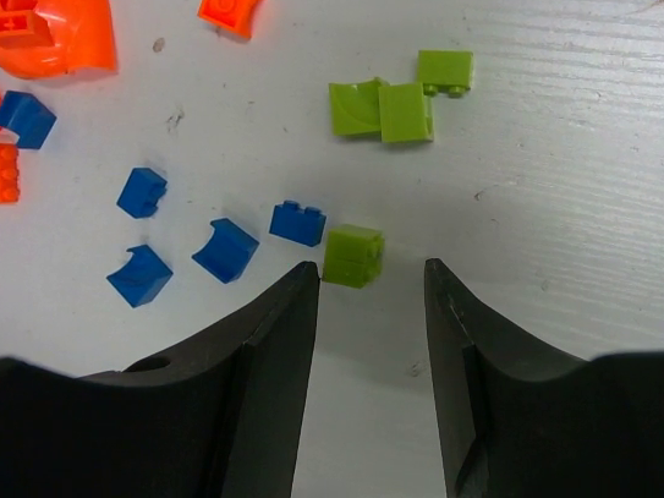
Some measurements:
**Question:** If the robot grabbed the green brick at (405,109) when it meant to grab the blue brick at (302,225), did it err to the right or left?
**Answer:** right

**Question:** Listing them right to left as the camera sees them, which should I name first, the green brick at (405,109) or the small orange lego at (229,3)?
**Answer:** the green brick

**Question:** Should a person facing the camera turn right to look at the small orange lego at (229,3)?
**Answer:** yes

